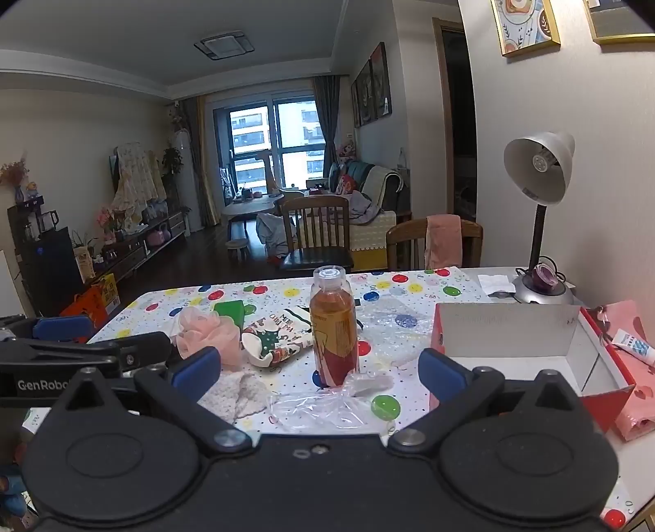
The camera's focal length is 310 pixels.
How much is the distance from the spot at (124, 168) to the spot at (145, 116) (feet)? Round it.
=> 4 ft
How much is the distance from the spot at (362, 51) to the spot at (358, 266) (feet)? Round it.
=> 8 ft
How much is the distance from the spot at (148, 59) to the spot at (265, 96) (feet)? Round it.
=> 7 ft
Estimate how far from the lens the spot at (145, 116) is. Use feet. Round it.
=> 11 ft
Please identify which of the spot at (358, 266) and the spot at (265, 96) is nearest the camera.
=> the spot at (358, 266)
